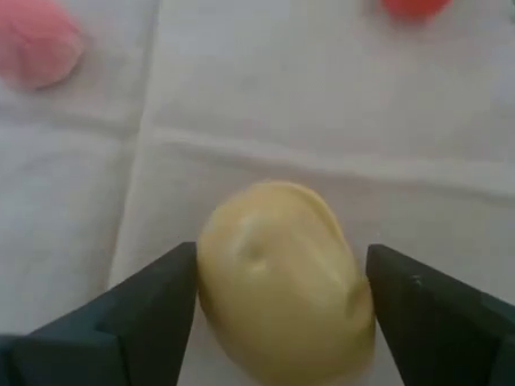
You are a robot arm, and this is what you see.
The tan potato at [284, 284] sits 2.2 cm from the gripper's fingertips.
